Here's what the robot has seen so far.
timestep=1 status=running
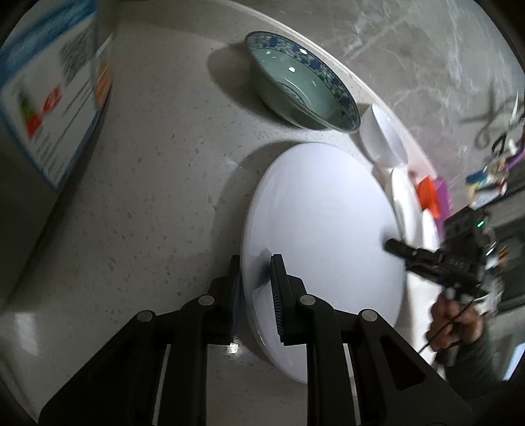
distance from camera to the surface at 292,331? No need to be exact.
0.07 m

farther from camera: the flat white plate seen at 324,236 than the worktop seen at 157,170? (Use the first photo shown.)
yep

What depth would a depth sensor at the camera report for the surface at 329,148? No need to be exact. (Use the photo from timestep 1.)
0.19 m

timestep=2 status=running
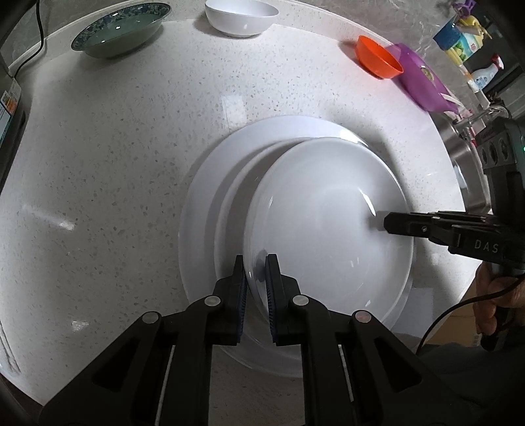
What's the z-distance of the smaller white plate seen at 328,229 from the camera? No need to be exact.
0.15 m

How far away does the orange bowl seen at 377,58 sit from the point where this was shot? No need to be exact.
0.24 m

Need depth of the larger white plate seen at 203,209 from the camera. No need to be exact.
0.12 m

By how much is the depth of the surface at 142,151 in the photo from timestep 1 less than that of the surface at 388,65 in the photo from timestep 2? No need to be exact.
0.12 m

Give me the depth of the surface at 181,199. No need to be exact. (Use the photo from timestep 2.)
0.13 m

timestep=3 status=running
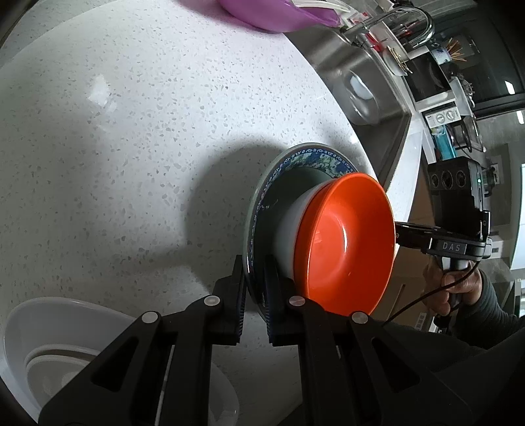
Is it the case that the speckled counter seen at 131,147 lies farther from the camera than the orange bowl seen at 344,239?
nope

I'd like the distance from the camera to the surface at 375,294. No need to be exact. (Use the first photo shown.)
0.17 m

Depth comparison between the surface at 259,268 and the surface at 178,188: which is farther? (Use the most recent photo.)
the surface at 178,188

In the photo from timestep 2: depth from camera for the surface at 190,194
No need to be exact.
0.12 m

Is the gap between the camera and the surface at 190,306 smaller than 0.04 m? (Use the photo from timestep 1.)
nope

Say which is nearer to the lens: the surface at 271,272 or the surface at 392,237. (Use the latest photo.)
the surface at 271,272

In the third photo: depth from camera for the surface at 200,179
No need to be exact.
0.16 m

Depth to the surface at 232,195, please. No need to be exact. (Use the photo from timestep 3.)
0.17 m

